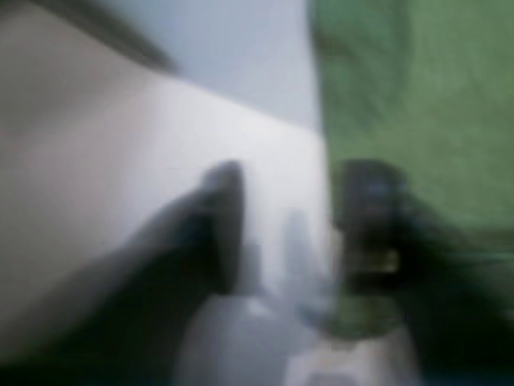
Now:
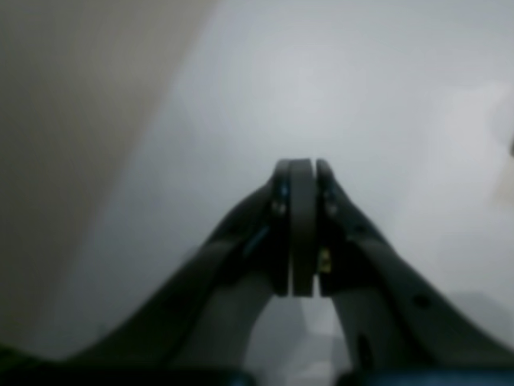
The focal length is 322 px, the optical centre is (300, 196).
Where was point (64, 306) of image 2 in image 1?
out of view
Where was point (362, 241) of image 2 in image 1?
on the gripper
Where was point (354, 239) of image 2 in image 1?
on the gripper
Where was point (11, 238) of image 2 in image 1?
out of view
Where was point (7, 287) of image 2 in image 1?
out of view
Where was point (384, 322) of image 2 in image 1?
on the gripper
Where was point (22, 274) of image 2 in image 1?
out of view
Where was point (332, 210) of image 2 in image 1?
on the gripper
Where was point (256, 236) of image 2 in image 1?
on the gripper
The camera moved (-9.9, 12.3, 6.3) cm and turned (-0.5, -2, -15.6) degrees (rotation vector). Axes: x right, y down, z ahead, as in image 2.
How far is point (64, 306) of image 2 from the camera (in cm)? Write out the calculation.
Same point in image 1: out of view, so can't triangulate
Estimated depth ≈ 22.6 cm
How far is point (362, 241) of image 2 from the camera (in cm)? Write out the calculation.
Same point in image 1: it moves with the camera, so can't triangulate
Estimated depth ≈ 7.9 cm
